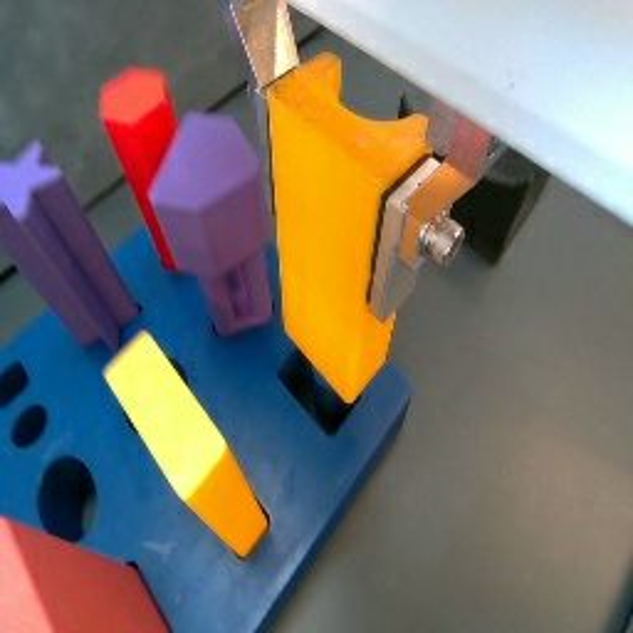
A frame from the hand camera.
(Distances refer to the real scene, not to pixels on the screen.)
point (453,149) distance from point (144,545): 0.218 m
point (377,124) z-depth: 0.122 m
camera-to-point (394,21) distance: 0.079 m
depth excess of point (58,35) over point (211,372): 0.112 m
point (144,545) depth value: 0.217 m
